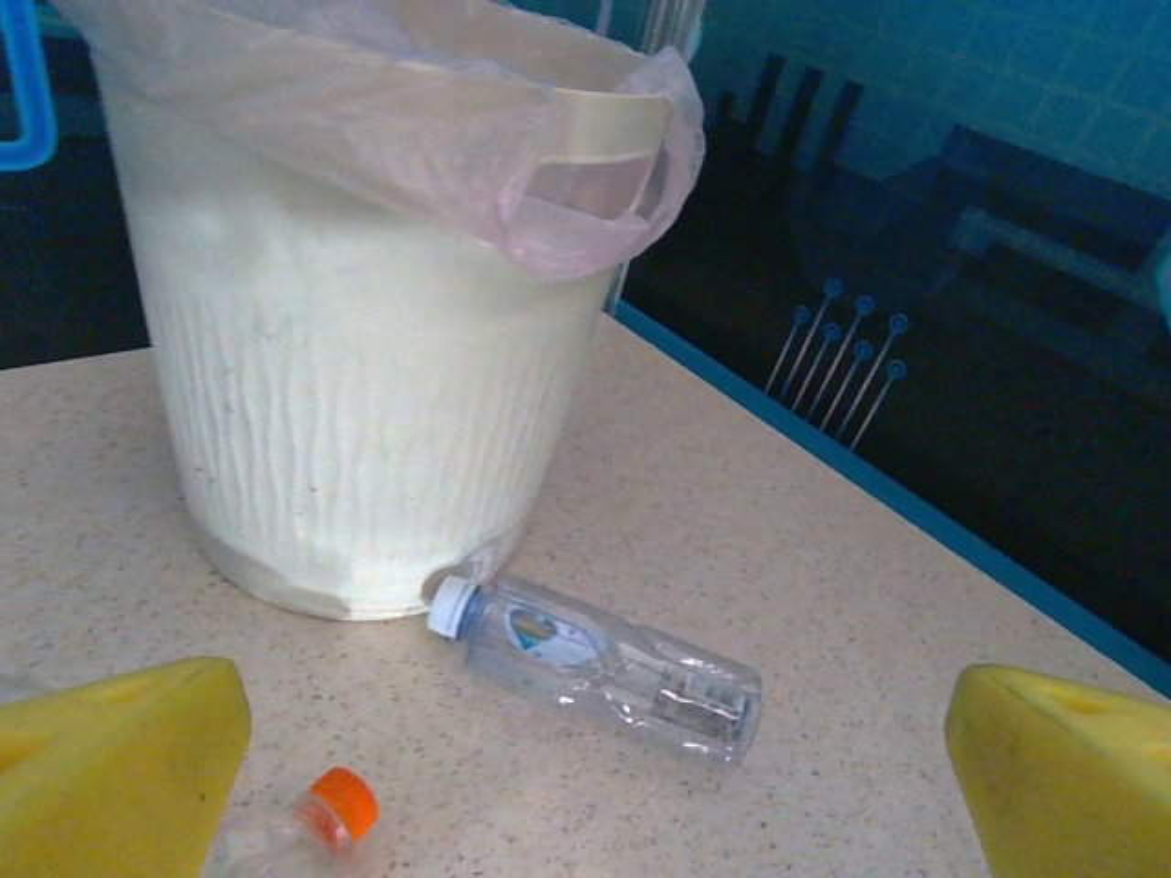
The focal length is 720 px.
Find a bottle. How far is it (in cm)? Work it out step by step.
Pixel: (555, 648)
Endpoints: (435, 602), (756, 725)
Size in the image = √((756 − 435)² + (725 − 602)²) = 344 px
Actual size ≈ 17.8 cm
Depth = focal length × actual size / size in the image = 720 × 17.8 / 344 = 37.3 cm
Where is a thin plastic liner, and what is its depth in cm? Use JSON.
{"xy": [478, 117], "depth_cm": 23.4}
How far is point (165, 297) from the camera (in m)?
0.306
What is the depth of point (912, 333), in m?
0.644
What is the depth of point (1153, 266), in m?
0.507
